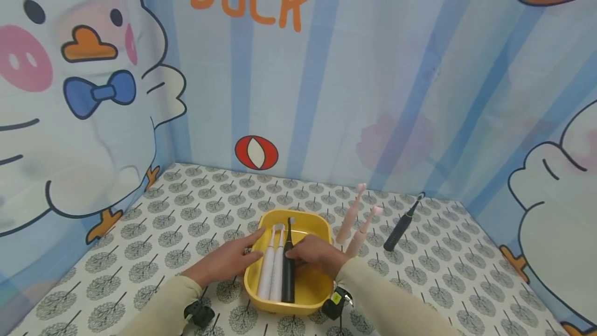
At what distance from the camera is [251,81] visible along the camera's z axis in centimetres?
63.6

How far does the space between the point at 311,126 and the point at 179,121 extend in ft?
1.29

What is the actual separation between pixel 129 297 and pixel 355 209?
47.0 cm

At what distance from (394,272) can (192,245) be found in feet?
1.53

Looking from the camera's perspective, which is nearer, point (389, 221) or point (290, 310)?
point (290, 310)

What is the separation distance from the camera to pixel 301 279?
502 mm

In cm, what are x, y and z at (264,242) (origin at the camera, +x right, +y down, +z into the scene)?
(-8.2, 19.2, 56.3)

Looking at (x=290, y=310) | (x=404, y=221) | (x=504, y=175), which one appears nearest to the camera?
(x=290, y=310)

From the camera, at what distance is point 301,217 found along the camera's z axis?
59.3 centimetres

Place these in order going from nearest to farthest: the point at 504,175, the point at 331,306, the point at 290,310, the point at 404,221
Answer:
the point at 331,306 < the point at 290,310 < the point at 404,221 < the point at 504,175

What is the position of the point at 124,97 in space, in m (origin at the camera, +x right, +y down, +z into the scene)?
(-0.355, -0.158, 0.488)

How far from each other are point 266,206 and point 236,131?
0.879 ft

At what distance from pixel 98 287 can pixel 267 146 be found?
520 mm

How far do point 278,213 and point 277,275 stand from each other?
0.15 m

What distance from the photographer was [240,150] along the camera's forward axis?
774 mm

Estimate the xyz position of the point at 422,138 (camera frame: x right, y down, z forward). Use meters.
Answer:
(0.365, -0.098, 0.716)

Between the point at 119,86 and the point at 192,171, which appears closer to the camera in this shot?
the point at 119,86

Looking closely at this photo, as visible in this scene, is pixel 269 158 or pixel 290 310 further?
pixel 269 158

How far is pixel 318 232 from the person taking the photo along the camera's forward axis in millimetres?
592

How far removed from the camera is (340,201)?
0.75 m

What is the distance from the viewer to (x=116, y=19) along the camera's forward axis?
0.42 meters

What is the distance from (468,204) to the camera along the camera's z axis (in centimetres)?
82.3

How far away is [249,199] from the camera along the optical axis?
2.281ft
